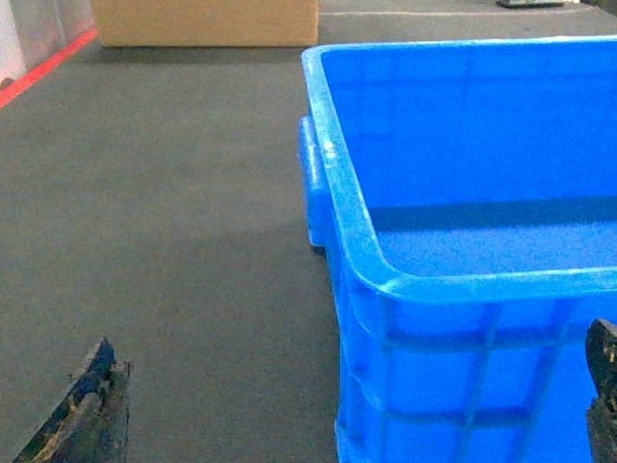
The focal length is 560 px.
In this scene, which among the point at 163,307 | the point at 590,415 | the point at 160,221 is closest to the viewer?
the point at 590,415

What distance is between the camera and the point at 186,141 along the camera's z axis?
0.73 m

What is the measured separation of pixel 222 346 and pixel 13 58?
0.78 metres

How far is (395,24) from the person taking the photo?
1.29 metres

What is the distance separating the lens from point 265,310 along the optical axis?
0.44 m

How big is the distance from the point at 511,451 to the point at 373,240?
0.12 meters

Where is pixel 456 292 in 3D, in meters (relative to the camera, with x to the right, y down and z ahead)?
(0.053, 0.022, 0.200)

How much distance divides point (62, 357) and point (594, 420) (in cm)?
38.0

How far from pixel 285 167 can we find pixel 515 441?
455mm

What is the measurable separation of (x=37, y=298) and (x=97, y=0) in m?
0.78

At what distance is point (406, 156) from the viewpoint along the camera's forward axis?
0.51m

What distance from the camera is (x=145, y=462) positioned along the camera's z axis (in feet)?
1.07

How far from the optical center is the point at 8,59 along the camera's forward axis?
92.4cm

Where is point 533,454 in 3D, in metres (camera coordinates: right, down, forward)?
(0.105, 0.104, 0.263)

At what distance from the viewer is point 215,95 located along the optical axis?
0.87 meters

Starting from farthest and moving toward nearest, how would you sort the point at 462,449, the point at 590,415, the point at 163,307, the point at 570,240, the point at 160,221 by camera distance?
the point at 160,221 > the point at 570,240 > the point at 163,307 > the point at 462,449 > the point at 590,415

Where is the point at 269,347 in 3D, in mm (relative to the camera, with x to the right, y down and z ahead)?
(-29, 84, 404)

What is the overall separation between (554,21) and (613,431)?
56.49 inches

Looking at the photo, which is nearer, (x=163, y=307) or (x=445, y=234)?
(x=163, y=307)

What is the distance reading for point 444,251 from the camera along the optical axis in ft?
1.60

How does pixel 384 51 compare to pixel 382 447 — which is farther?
pixel 384 51

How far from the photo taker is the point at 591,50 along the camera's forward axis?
1.549ft

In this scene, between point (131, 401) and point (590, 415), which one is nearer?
point (590, 415)
